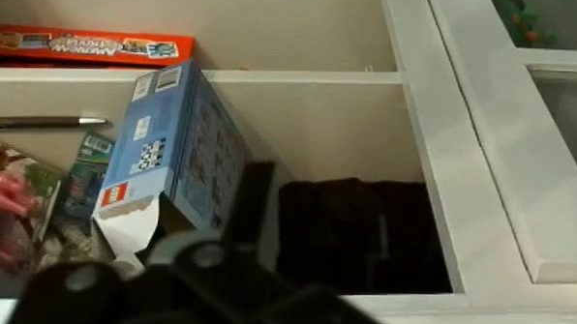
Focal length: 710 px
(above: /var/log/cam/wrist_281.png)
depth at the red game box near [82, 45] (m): 0.920
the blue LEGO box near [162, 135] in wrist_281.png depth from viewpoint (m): 0.582
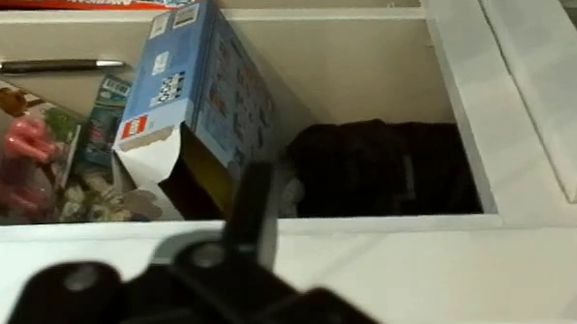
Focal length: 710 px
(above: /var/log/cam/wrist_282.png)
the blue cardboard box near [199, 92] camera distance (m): 0.546
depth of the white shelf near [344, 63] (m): 0.696
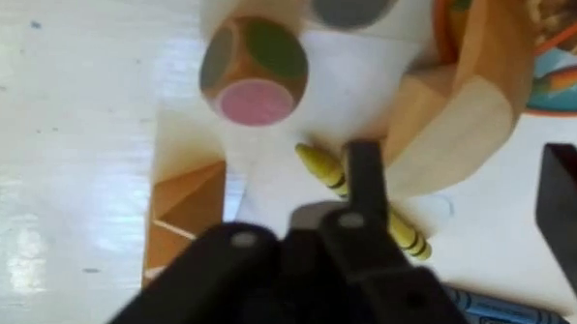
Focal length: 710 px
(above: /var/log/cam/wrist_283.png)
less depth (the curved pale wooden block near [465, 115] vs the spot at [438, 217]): curved pale wooden block near [465, 115]
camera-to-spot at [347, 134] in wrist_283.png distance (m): 0.209
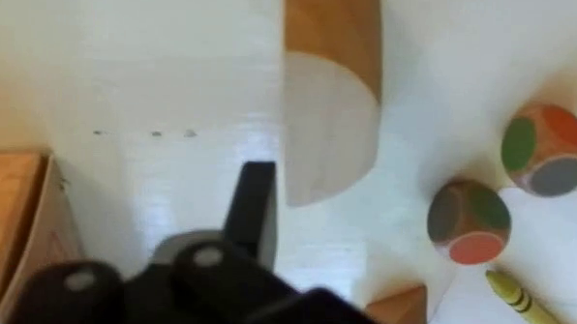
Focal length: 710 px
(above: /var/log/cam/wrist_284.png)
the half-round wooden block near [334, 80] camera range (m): 0.162
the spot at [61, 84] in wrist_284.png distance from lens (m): 0.190
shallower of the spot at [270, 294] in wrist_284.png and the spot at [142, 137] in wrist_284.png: spot at [270, 294] in wrist_284.png
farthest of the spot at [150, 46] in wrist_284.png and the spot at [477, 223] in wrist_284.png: spot at [477, 223] in wrist_284.png
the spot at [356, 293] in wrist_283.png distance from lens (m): 0.101
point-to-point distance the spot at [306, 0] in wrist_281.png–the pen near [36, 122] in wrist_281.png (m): 0.393
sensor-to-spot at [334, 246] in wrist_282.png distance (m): 0.376
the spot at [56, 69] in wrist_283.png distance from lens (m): 0.179
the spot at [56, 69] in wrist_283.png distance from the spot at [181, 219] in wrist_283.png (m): 0.056
